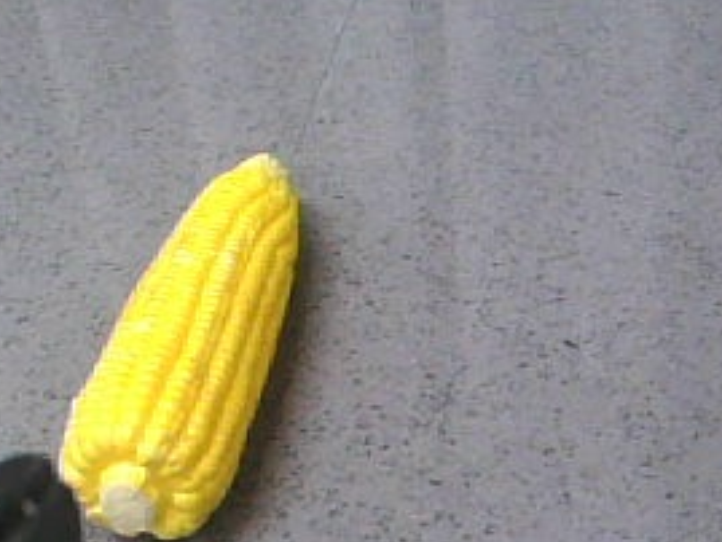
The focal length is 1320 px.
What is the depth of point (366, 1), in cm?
69.5
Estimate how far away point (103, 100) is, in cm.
61.7
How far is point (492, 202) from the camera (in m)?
0.53
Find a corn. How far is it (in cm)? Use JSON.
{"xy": [157, 422], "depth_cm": 36.2}
